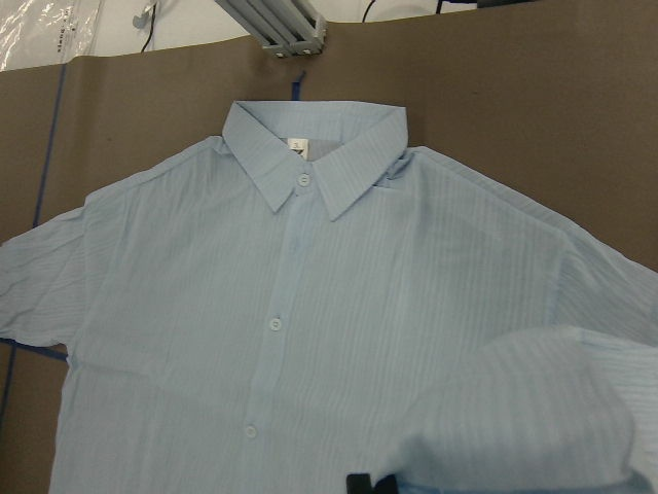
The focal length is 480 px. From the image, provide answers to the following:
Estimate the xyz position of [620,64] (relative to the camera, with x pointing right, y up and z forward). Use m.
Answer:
(0.230, 0.144, 0.375)

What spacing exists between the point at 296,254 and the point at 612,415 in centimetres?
32.0

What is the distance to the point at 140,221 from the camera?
0.57 metres

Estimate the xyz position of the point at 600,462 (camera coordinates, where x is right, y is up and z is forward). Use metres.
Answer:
(0.110, -0.088, 0.193)

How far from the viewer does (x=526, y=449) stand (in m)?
0.19

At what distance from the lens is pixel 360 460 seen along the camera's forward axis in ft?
1.36

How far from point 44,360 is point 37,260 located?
0.444ft

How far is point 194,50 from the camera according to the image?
57.5cm

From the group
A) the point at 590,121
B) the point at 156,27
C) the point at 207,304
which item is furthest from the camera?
the point at 156,27

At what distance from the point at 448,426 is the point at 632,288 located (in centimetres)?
23.4

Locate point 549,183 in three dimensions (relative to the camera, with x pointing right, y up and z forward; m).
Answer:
(0.178, 0.050, 0.385)

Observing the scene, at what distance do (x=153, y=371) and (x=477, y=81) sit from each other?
1.466ft

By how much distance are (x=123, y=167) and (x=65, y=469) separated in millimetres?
373

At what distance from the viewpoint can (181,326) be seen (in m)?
0.52

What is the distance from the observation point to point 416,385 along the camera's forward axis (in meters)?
0.40

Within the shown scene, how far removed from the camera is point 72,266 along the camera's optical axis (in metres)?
0.61

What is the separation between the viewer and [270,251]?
487 mm

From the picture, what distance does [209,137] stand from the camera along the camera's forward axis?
544 mm

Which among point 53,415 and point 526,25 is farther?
point 53,415

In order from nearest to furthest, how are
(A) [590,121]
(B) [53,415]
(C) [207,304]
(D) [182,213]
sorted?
(A) [590,121], (C) [207,304], (D) [182,213], (B) [53,415]

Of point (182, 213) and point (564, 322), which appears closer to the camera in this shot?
point (564, 322)

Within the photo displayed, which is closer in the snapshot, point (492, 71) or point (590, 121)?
point (590, 121)

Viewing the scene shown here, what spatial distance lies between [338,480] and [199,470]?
15.8 centimetres
